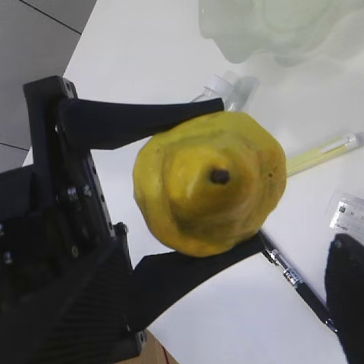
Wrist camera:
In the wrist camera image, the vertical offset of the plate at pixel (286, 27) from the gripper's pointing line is 1.7 in up.
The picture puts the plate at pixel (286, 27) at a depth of 17.2 in.
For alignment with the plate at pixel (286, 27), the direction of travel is right.
